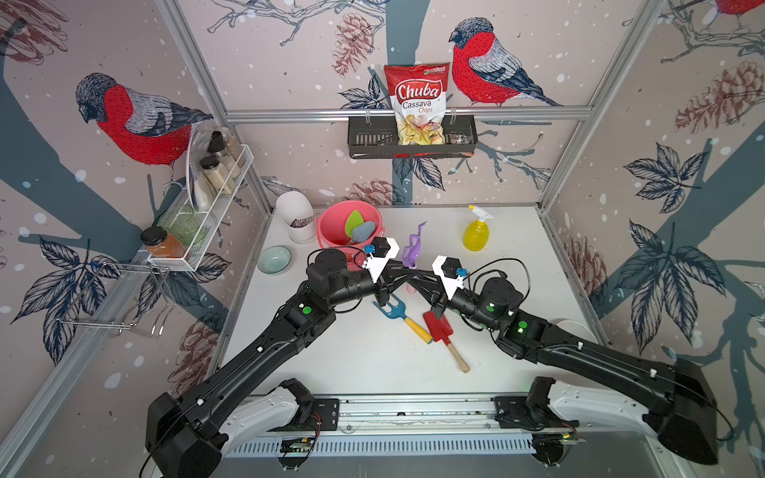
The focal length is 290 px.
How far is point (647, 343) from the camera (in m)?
0.787
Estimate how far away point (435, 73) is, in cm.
80.4
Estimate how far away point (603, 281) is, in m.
0.943
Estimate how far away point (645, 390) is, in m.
0.430
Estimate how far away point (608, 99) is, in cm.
89.6
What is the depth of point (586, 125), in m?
0.969
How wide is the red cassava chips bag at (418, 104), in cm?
15.8
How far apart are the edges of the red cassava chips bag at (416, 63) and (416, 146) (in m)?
0.220
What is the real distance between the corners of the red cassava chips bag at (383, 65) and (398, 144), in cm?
21.9
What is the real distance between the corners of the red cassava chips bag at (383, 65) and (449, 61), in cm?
18.3
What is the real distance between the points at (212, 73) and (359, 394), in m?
1.012
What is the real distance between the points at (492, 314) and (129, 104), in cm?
88.5
